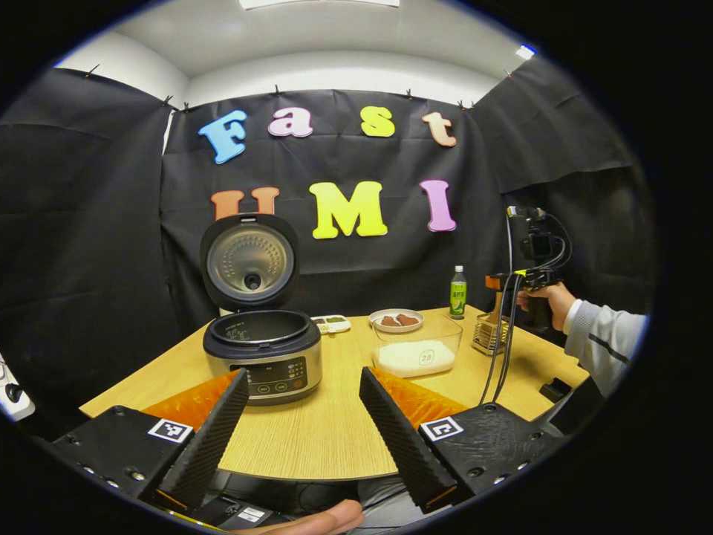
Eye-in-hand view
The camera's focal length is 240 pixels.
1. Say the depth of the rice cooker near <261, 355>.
31.6 cm
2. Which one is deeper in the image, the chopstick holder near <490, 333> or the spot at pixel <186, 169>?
the spot at pixel <186, 169>
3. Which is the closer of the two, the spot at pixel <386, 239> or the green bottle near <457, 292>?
the green bottle near <457, 292>
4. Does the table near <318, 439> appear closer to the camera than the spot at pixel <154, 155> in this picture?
yes
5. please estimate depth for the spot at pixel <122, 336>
53.2 cm
